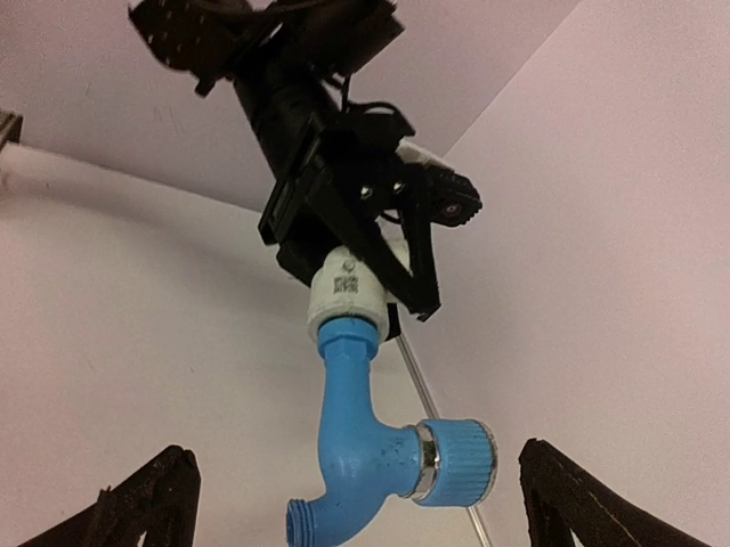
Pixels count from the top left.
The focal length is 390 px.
**Question:** Give me the depth of the spot at pixel x=264, y=35. [millimeters]
**Answer:** 214 millimetres

**Question:** Which is closer to where the photo was taken from, the spot at pixel x=128, y=43 or the spot at pixel x=529, y=263?
**Answer:** The spot at pixel x=128, y=43

**Question:** Along the viewing direction, how far away is the spot at pixel x=577, y=22, in millimeters?
**Answer:** 547 millimetres

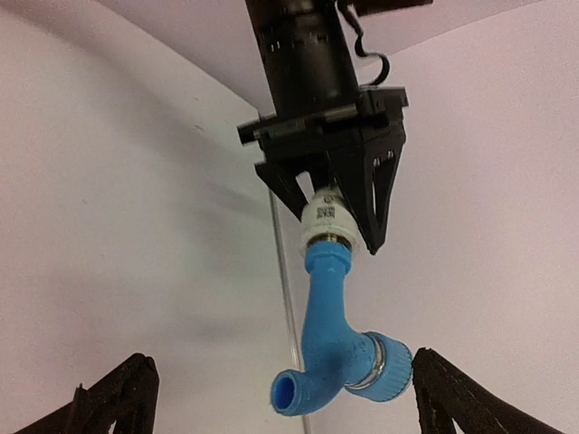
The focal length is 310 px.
**Question:** Give me the depth of the spot at pixel x=147, y=373. [millimeters]
**Answer:** 88 millimetres

**Question:** Which is closer to where the photo was taken from, the spot at pixel x=182, y=195 or the spot at pixel x=373, y=95?
**Answer:** The spot at pixel x=373, y=95

**Question:** Along the viewing direction, how far away is the spot at pixel x=422, y=221, in millimeters?
**Answer:** 504 millimetres

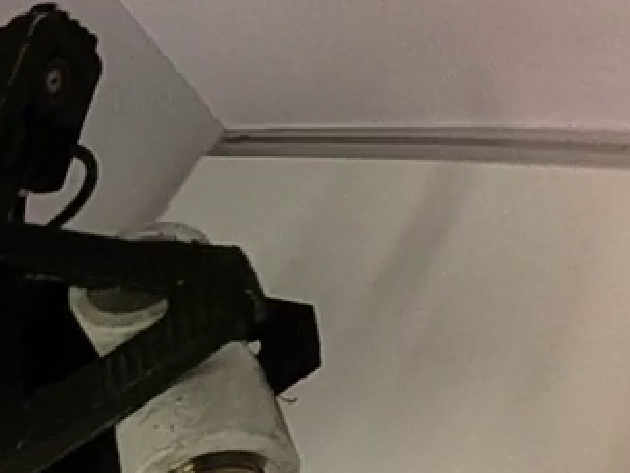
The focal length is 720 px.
**Question:** Give me the depth of the spot at pixel x=123, y=127. [millimeters]
**Answer:** 681 millimetres

**Question:** Which is closer to where the photo was taken from, the spot at pixel x=133, y=191 or the spot at pixel x=573, y=276?
**Answer:** The spot at pixel x=573, y=276

**Question:** Along the viewing direction, how far away is the spot at pixel x=21, y=420, in millimeters?
**Answer:** 133 millimetres

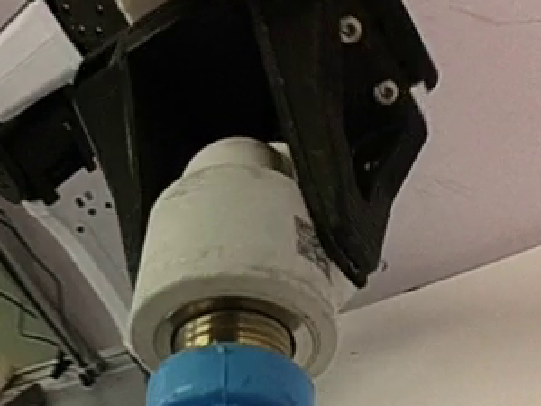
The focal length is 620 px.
**Question:** Give me the depth of the spot at pixel x=103, y=390. [millimeters]
**Answer:** 849 millimetres

**Question:** Which is closer to where the photo was taken from, the spot at pixel x=491, y=8 or the spot at pixel x=58, y=56?
**Answer:** The spot at pixel x=58, y=56

**Question:** Along the viewing direction, how far away is the spot at pixel x=62, y=130, in millimeters?
**Answer:** 490 millimetres

